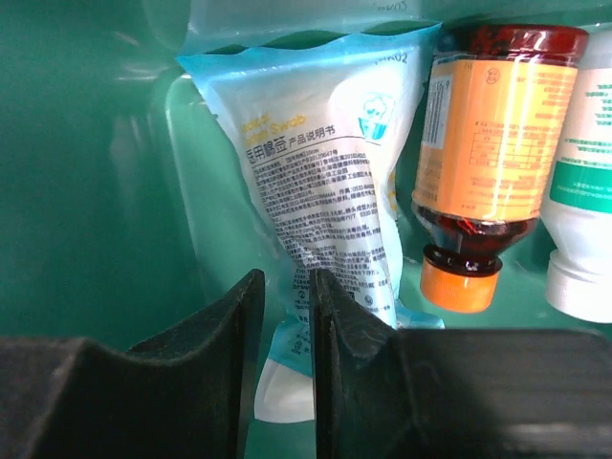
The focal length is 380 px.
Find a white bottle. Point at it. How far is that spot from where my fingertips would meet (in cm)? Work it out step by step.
Where the fingertips would meet: pixel (286, 275), depth ≈ 14.9 cm
White bottle: pixel (577, 206), depth ≈ 12.7 cm
Forward = object depth - fingertip depth = 12.7 - 14.9 = -2.2 cm
Right of the fingertips ≈ 10.0 cm
Down from the fingertips ≈ -2.6 cm
Total distance = √(forward² + right² + down²) = √((-2.2)² + 10.0² + (-2.6)²) = 10.6 cm
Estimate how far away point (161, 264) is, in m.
0.162
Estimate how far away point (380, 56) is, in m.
0.128
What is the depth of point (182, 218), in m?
0.177
